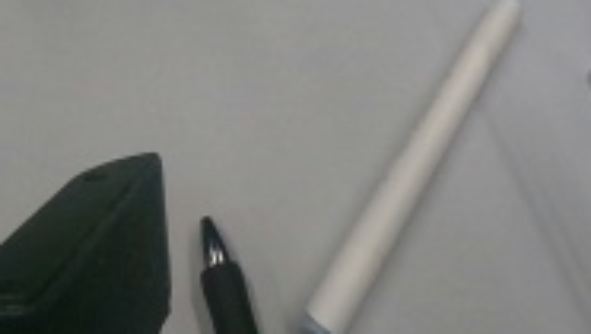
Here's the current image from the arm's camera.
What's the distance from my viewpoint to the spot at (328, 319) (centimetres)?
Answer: 18.7
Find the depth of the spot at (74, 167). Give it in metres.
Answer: 0.213
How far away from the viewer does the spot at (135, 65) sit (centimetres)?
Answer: 23.3
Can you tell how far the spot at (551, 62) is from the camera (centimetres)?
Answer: 25.2
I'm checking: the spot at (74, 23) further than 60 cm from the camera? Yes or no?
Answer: no
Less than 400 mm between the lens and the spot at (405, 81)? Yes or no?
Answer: yes
